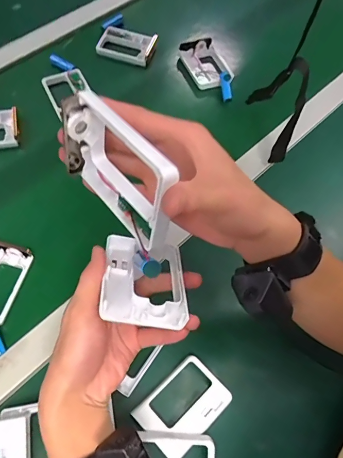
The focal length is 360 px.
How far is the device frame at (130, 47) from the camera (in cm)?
65.6
